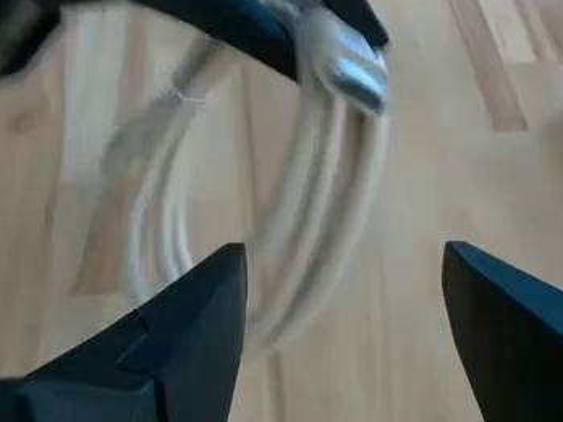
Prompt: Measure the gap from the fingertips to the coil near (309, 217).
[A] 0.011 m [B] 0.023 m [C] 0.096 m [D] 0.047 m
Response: [B]

